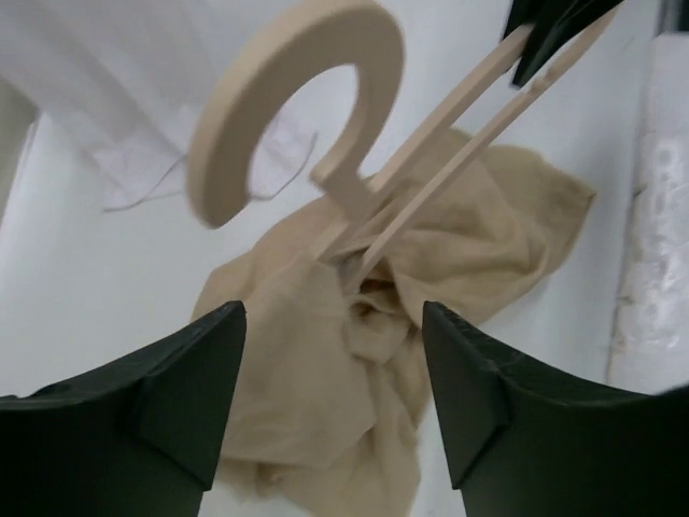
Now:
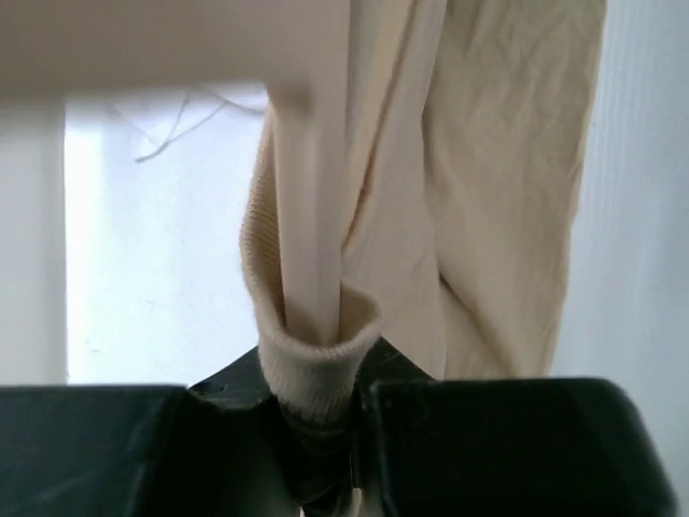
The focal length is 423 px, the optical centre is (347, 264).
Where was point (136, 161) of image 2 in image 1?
[104, 210]
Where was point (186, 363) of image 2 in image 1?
hidden
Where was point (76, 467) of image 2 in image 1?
on the gripper
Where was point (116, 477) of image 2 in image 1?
on the gripper
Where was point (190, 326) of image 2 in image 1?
hidden
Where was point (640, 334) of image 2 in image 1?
hidden
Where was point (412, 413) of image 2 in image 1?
on the gripper
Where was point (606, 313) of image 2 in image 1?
hidden
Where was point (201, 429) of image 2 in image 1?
on the gripper
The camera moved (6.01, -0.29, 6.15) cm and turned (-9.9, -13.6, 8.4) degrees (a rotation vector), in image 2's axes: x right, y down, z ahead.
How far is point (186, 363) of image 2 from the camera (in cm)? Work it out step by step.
Match in image 1: hidden, so can't triangulate
Depth ≈ 45.8 cm
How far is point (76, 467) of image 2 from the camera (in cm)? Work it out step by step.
Match in image 1: it moves with the camera, so can't triangulate
Depth ≈ 3.0 cm
